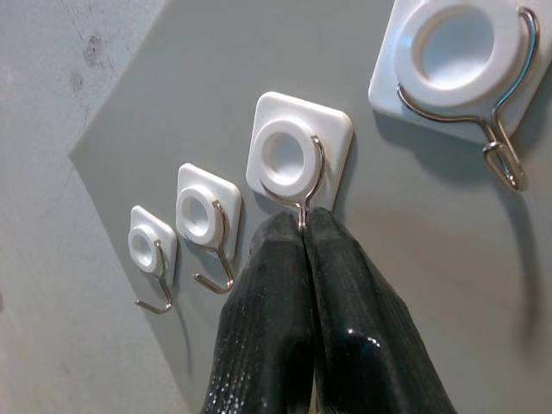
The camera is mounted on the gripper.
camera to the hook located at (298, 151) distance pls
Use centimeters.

Roughly 12.2 cm from the viewpoint.

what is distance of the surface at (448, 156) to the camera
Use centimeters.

Estimated at 9.8 cm.

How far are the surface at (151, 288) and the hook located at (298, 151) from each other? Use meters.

Roughly 0.155 m.

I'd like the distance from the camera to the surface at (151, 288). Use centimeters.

Close to 22.6 cm.

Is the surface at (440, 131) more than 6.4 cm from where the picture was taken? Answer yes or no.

Yes.

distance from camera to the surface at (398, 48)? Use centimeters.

Roughly 9.3 cm from the viewpoint.

